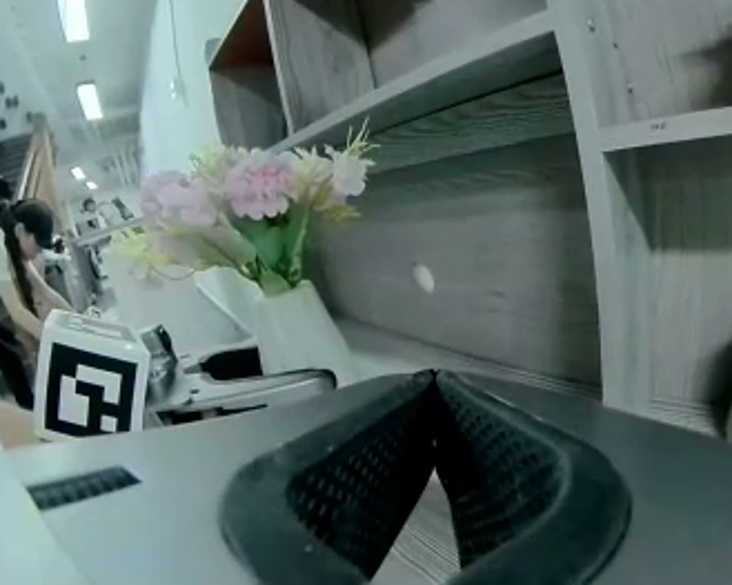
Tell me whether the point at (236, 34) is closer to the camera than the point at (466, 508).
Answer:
No
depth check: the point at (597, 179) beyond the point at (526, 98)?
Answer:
No
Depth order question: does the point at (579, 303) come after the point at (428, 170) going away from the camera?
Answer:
No
